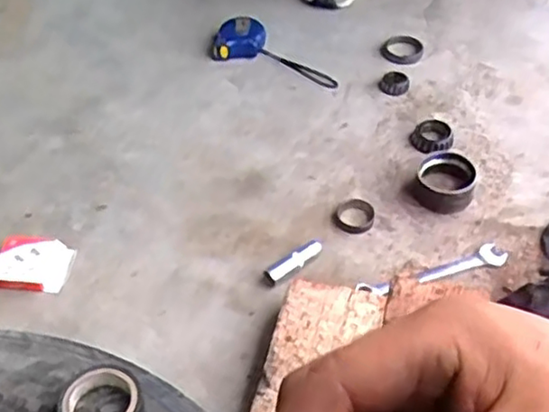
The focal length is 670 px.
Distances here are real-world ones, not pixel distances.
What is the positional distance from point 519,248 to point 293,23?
0.506 m

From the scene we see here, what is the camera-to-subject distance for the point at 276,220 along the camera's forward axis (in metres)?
0.852

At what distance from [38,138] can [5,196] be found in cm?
11.2

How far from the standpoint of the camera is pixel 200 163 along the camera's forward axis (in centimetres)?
91.8

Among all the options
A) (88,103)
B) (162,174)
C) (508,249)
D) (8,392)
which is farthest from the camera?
(88,103)

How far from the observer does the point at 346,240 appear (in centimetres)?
82.1

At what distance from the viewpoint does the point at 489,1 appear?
3.717ft

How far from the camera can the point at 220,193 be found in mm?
875

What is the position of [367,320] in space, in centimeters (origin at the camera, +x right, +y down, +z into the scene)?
(9.7, 11.9, 69.5)

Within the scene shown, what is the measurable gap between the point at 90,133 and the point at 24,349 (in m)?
0.519

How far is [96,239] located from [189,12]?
47.6 centimetres

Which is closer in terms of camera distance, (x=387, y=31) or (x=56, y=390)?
(x=56, y=390)

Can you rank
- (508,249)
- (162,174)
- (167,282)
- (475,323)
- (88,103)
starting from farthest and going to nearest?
(88,103) → (162,174) → (508,249) → (167,282) → (475,323)

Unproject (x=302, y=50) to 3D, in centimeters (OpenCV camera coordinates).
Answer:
(4.4, -24.9, 106.6)

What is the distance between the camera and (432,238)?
0.828 metres

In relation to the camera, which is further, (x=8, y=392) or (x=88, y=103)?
(x=88, y=103)

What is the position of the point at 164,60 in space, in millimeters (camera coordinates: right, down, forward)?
(-173, -229, 1049)

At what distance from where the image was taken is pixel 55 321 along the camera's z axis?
0.770m

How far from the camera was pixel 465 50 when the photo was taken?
1.068m

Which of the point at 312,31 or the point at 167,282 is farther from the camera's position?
the point at 312,31

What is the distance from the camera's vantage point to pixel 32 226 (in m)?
0.883

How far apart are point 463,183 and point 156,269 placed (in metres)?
0.402

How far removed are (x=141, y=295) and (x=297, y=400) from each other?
0.571m
